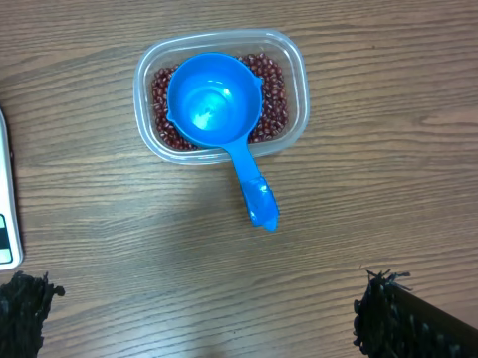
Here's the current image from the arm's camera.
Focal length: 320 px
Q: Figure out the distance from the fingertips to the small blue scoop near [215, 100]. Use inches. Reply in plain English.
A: Distance from the fingertips to the small blue scoop near [215, 100]: 10.6in.
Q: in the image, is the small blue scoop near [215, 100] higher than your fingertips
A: Yes.
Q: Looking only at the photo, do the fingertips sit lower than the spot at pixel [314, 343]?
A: No.
